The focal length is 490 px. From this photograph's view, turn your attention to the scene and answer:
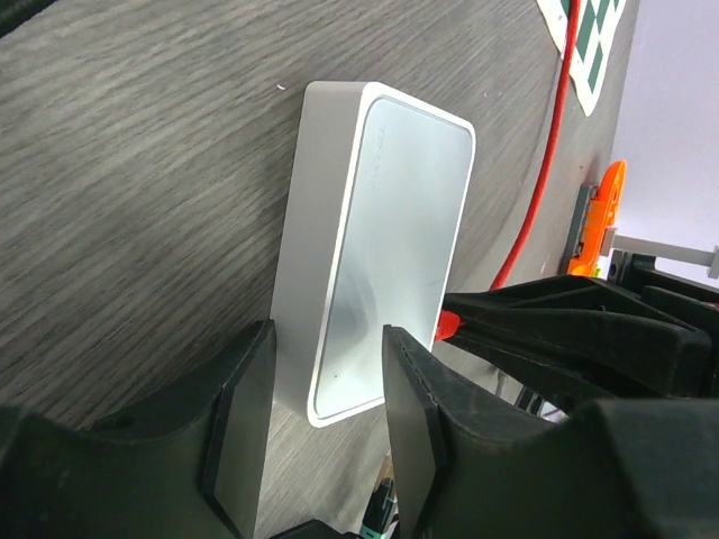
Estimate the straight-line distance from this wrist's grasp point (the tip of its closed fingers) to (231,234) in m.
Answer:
0.041

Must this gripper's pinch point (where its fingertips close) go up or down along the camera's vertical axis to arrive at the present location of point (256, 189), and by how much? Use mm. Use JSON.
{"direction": "up", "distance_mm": 41}

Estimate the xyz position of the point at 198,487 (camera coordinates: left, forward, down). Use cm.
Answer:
(2.2, 6.5, 3.0)

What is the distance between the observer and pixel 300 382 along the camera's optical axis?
0.474 feet

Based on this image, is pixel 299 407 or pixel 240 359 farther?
pixel 299 407

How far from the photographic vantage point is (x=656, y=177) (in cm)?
70.1

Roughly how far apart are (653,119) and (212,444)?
0.742 m

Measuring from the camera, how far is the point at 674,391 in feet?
0.537

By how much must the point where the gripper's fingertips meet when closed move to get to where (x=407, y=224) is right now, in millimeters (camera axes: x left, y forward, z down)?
(-26, 8, -33)

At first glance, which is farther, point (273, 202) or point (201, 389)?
point (273, 202)

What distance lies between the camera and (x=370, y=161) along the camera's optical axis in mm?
134

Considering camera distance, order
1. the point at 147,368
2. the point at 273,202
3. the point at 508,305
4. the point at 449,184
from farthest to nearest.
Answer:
the point at 508,305
the point at 449,184
the point at 273,202
the point at 147,368

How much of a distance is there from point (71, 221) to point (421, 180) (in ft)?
0.334

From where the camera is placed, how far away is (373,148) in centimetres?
13.4

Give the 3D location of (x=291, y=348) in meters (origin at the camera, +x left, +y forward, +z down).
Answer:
(0.021, 0.146, 0.024)

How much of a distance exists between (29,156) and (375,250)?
0.092 meters

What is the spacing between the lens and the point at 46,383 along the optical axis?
0.321 feet

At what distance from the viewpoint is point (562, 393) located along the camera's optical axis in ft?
0.664

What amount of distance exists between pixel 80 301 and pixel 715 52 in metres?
0.716

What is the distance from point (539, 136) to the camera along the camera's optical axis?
1.168ft

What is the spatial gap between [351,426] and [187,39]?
172mm

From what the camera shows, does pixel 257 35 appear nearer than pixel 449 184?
Yes

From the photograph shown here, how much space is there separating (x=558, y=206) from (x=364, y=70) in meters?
0.363

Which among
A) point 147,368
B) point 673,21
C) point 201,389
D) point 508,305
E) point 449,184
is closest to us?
point 201,389

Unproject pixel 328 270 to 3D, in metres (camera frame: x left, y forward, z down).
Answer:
(0.009, 0.136, 0.000)

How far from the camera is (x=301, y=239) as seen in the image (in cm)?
14.1

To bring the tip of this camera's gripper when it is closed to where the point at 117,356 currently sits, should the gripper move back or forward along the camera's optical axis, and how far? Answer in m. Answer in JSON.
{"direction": "back", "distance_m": 0.038}
